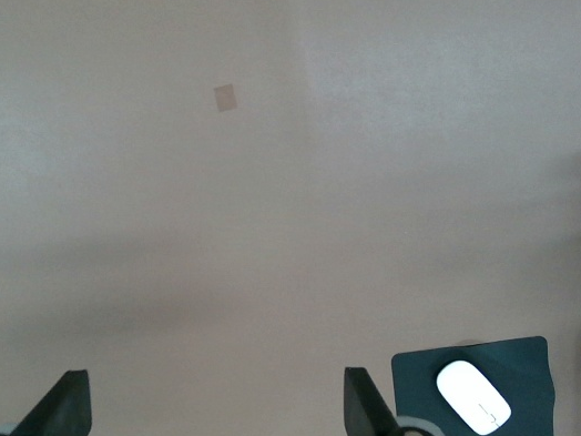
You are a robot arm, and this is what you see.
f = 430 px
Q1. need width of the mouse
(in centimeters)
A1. ~5.7cm.

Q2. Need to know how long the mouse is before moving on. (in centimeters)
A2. ~10.7cm.

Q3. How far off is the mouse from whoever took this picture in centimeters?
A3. ~55.2cm.

